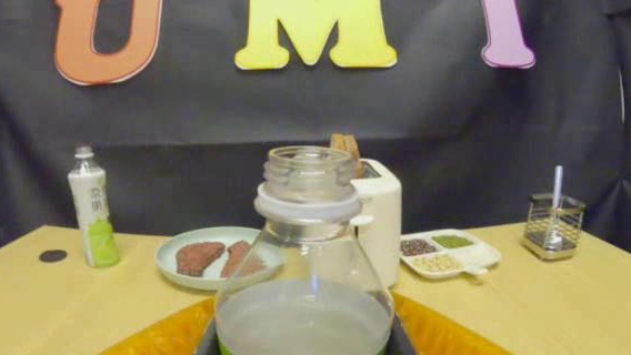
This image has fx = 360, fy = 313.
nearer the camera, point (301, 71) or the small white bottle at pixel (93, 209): small white bottle at pixel (93, 209)
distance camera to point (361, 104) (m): 0.72
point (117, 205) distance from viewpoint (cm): 68
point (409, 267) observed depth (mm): 501
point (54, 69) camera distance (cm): 63
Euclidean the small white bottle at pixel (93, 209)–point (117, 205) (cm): 25
